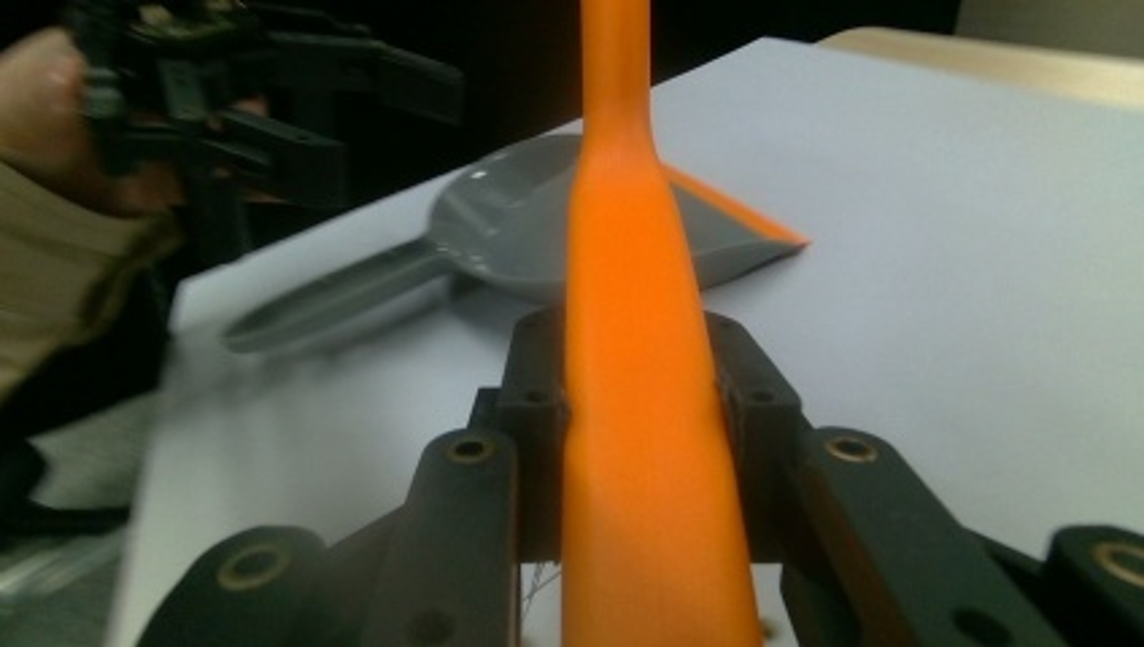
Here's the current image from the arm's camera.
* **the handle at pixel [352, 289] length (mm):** 100
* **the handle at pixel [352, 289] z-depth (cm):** 27
